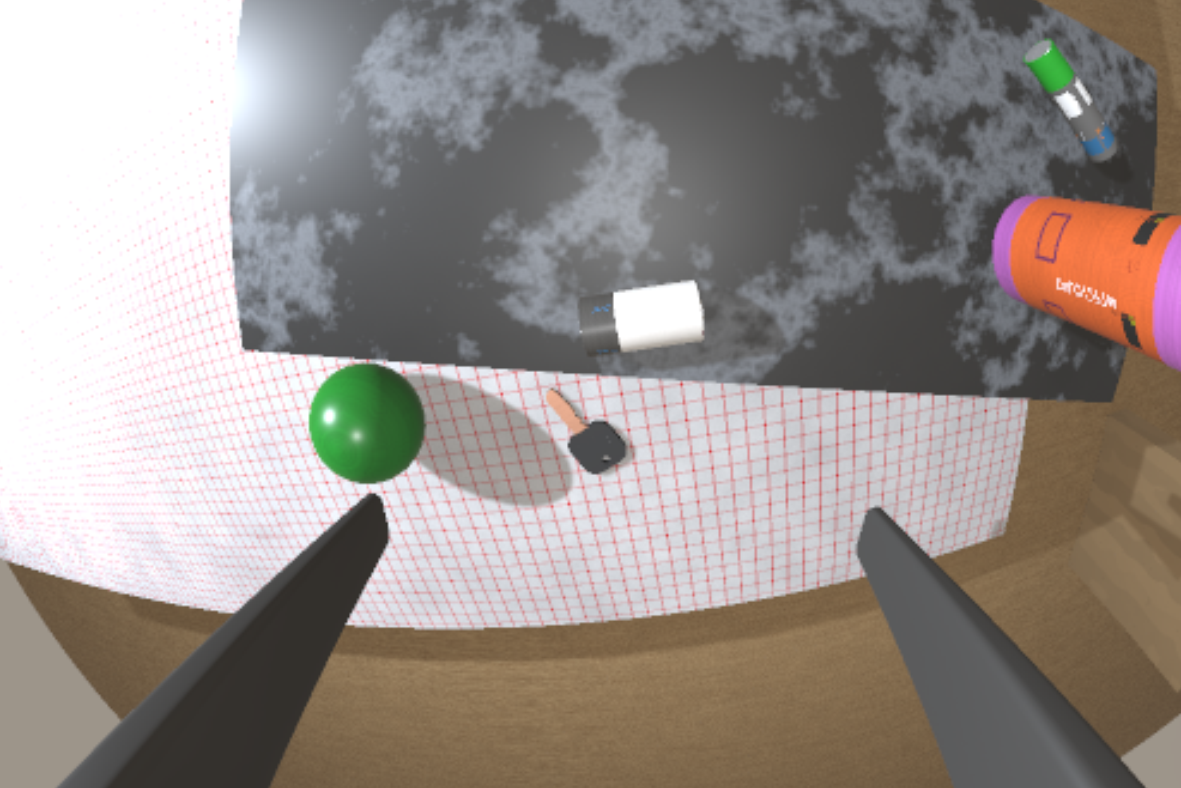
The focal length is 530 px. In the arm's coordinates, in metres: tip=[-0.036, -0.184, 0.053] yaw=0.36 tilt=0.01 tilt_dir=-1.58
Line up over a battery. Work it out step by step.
Battery: pixel (640, 319)
Spot straight below the gripper: (629, 349)
Offset right in the picture ≈ 0.004 m
Offset up in the picture ≈ 0.013 m
Picture right, in the arm's axes = (cos(yaw), sin(yaw)) = (cos(0.36), sin(0.36)) = (0.936, 0.352)
Picture up, in the arm's axes = (-sin(yaw), cos(yaw)) = (-0.352, 0.936)
Move = offset right × picture right + offset up × picture up = 0.004 × (0.936, 0.352) + 0.013 × (-0.352, 0.936) = (-0.001, 0.014) m
Goal = tip + move = (-0.036, -0.184) + (-0.001, 0.014) = (-0.037, -0.170) m
Distance to move = √((-0.001)² + 0.014²) = 0.014 m
Lined up to begin with (within 0.02 m)? 0.014 < 0.02, so yes
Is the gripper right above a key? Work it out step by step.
Key: pixel (588, 437)
Spot straight below the gripper: (629, 349)
Offset right in the picture ≈ -0.019 m
Offset up in the picture ≈ -0.051 m
Picture right, in the arm's axes = (cos(yaw), sin(yaw)) = (cos(0.36), sin(0.36)) = (0.936, 0.352)
Picture up, in the arm's axes = (-sin(yaw), cos(yaw)) = (-0.352, 0.936)
Move = offset right × picture right + offset up × picture up = -0.019 × (0.936, 0.352) + (-0.051) × (-0.352, 0.936) = (0.000, -0.054) m
Goal = tip + move = (-0.036, -0.184) + (0.000, -0.054) = (-0.036, -0.238) m
Distance to move = √(0.000² + (-0.054)²) = 0.054 m
Lined up (within 0.02 m)? 0.054 ≥ 0.02, so no
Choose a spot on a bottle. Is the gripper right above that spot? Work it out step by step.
Bottle: pixel (1170, 291)
Spot straight below the gripper: (629, 349)
Offset right in the picture ≈ 0.186 m
Offset up in the picture ≈ 0.056 m
Picture right, in the arm's axes = (cos(yaw), sin(yaw)) = (cos(0.36), sin(0.36)) = (0.936, 0.352)
Picture up, in the arm's axes = (-sin(yaw), cos(yaw)) = (-0.352, 0.936)
Move = offset right × picture right + offset up × picture up = 0.186 × (0.936, 0.352) + 0.056 × (-0.352, 0.936) = (0.154, 0.118) m
Goal = tip + move = (-0.036, -0.184) + (0.154, 0.118) = (0.118, -0.066) m
Distance to move = √(0.154² + 0.118²) = 0.194 m
Lined up (within 0.02 m)? 0.194 ≥ 0.02, so no
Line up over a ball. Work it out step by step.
Ball: pixel (367, 422)
Spot straight below the gripper: (629, 349)
Offset right in the picture ≈ -0.108 m
Offset up in the picture ≈ -0.026 m
Picture right, in the arm's axes = (cos(yaw), sin(yaw)) = (cos(0.36), sin(0.36)) = (0.936, 0.352)
Picture up, in the arm's axes = (-sin(yaw), cos(yaw)) = (-0.352, 0.936)
Move = offset right × picture right + offset up × picture up = -0.108 × (0.936, 0.352) + (-0.026) × (-0.352, 0.936) = (-0.092, -0.062) m
Goal = tip + move = (-0.036, -0.184) + (-0.092, -0.062) = (-0.128, -0.246) m
Distance to move = √((-0.092)² + (-0.062)²) = 0.111 m
Lined up to begin with (within 0.02 m)? 0.111 ≥ 0.02, so no
